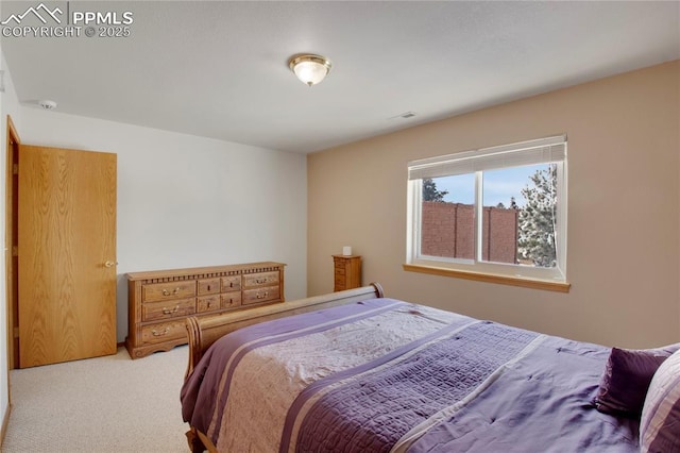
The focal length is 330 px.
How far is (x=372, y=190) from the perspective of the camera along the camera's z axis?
4133mm

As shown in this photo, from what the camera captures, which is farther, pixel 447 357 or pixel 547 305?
pixel 547 305

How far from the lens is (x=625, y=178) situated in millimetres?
2320

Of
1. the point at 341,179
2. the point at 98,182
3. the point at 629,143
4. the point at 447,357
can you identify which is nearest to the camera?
the point at 447,357

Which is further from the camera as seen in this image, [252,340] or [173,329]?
[173,329]

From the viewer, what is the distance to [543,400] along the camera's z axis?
4.05 feet

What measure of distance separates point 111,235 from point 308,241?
8.46ft

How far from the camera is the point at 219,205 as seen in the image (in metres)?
4.29

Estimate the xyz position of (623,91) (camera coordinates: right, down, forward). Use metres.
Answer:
(1.99, -0.94, 2.32)

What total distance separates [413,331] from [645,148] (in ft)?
6.59

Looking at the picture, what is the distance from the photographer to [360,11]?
1.67 meters

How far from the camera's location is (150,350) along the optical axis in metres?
3.30

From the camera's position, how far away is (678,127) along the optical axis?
6.93 ft

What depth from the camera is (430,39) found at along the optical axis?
1.93 metres

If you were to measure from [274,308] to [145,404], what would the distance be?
1.26 m

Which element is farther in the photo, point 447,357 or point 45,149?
point 45,149

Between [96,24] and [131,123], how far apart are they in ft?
6.54

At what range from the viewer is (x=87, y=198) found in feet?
10.5

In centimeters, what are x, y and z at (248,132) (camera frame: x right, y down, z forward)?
(-108, -111, 390)

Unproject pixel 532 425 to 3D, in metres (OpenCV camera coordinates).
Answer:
(0.63, 0.65, 1.08)

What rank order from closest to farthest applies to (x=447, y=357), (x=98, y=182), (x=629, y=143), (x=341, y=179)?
(x=447, y=357), (x=629, y=143), (x=98, y=182), (x=341, y=179)

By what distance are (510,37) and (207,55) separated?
1836 millimetres

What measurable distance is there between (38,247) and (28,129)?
3.66 feet
